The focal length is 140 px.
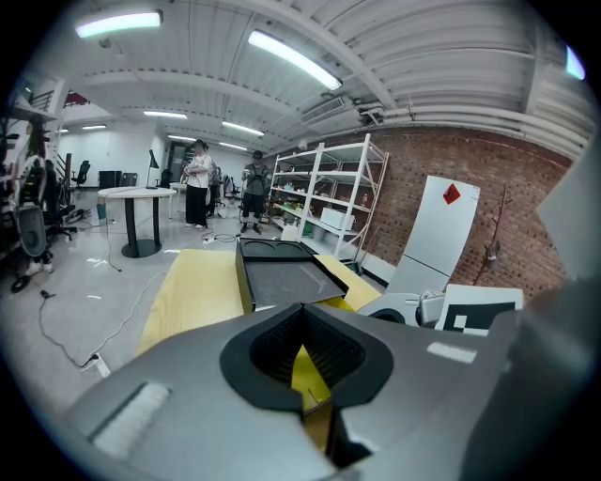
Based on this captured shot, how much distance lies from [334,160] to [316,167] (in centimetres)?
103.1

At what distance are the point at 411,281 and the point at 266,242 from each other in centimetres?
276.4

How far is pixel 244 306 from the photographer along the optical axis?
429mm

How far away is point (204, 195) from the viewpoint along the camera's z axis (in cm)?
390.8

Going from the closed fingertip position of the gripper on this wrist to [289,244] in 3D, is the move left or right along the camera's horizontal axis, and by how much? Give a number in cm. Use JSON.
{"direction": "left", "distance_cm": 9.0}

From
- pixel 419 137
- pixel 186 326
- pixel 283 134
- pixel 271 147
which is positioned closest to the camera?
pixel 186 326

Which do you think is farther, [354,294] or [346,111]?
[346,111]

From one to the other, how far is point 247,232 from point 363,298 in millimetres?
4989

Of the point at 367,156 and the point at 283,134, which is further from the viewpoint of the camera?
the point at 283,134

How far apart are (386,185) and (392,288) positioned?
2.841 m

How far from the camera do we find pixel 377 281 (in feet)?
12.312

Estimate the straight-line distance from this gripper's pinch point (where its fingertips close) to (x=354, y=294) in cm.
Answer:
71.8

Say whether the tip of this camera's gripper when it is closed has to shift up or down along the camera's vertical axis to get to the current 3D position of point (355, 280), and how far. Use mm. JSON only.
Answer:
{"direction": "down", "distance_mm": 236}

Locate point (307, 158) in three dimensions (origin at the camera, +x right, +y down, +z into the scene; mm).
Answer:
(129, -3248, 5349)

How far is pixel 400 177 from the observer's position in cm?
325.4

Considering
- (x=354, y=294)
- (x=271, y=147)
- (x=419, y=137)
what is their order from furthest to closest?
(x=271, y=147)
(x=419, y=137)
(x=354, y=294)

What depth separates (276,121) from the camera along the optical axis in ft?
17.380

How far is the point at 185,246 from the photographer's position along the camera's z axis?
9.657 feet

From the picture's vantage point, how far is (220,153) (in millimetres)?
8651

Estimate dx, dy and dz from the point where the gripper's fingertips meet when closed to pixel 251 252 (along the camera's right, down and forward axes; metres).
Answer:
(-0.235, 0.011, 0.466)

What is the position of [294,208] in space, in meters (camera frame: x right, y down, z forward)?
(-0.446, -1.299, 6.186)

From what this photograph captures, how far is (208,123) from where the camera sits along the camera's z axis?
237.38 inches

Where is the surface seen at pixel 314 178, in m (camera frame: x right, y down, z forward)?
(0.317, -1.904, 4.397)

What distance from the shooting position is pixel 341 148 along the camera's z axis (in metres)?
3.529

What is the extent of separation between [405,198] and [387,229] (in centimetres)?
97.5

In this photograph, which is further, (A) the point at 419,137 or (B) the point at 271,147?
(B) the point at 271,147

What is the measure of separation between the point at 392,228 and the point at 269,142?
9685mm
